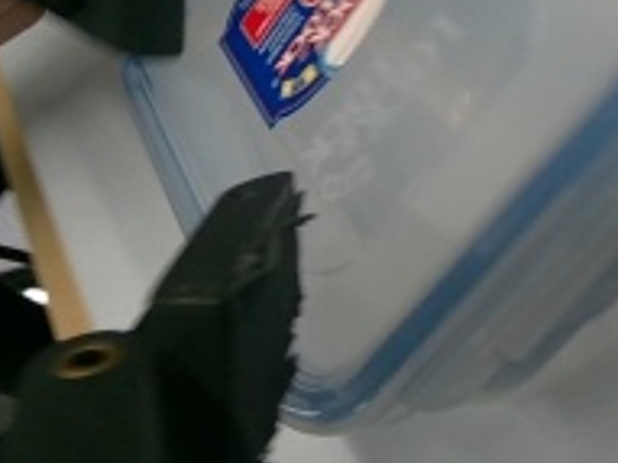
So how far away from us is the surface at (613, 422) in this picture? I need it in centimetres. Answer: Approx. 12.2 centimetres.
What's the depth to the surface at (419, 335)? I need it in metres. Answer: Approx. 0.081 metres.
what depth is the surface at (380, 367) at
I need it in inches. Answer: Approx. 3.5 inches.
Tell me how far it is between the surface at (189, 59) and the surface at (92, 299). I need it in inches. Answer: Approx. 4.2 inches.
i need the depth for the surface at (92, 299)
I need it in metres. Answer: Approx. 0.233 metres.
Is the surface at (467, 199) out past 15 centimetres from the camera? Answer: No.
